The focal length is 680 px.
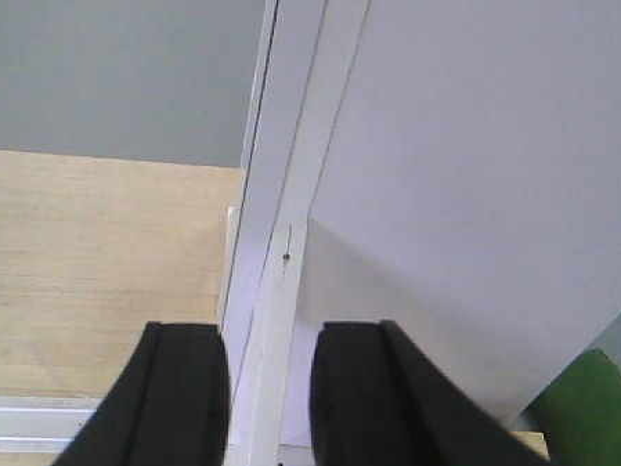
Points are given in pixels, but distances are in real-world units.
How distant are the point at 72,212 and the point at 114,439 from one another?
1.26 meters

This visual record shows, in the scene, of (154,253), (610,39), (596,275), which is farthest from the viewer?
(154,253)

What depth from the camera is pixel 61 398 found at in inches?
41.01

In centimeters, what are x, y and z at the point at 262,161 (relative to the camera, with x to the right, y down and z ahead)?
(-3.9, -5.9, 55.2)

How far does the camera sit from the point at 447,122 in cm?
55.1

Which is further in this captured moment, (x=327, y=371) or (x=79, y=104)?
(x=79, y=104)

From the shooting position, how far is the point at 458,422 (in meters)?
0.09

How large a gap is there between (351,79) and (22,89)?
1.17 meters

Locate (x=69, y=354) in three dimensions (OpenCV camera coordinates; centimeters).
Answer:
(-38.3, 19.4, 109.4)

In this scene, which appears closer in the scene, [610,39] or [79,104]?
[610,39]

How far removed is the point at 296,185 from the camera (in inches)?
23.30

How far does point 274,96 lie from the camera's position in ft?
1.63

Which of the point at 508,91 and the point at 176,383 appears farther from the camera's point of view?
the point at 508,91

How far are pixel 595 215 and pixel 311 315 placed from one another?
0.987 ft

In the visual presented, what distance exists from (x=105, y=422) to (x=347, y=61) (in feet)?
1.43

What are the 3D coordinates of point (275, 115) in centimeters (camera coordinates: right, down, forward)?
(-2.6, -8.9, 51.4)

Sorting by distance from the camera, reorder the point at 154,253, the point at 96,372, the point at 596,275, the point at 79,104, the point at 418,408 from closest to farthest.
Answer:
1. the point at 418,408
2. the point at 596,275
3. the point at 96,372
4. the point at 154,253
5. the point at 79,104

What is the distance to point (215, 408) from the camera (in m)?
0.09

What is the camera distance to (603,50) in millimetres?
505

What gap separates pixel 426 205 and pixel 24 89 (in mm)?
1134

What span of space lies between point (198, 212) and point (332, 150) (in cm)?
79.6

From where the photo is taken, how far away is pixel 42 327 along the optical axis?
3.653ft

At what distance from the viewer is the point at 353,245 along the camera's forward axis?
669 mm
